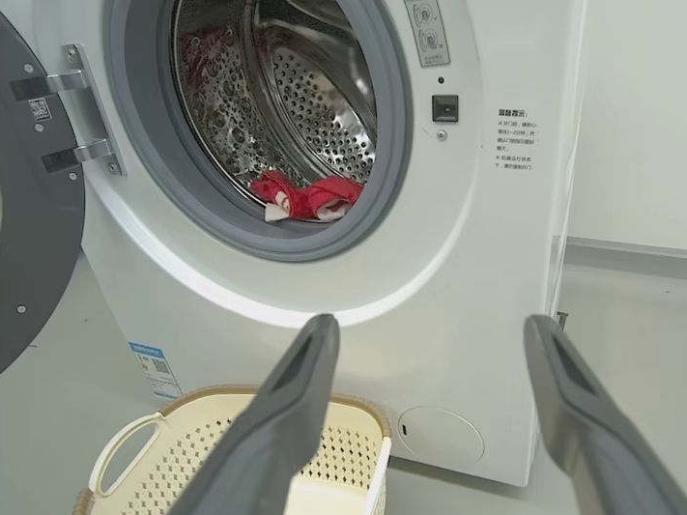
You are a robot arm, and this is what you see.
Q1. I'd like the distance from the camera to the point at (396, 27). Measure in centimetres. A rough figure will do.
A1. That's 36 cm.

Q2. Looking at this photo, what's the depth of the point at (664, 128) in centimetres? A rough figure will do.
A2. Depth: 77 cm.

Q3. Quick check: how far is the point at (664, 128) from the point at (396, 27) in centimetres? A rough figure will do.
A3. Roughly 66 cm in a straight line.

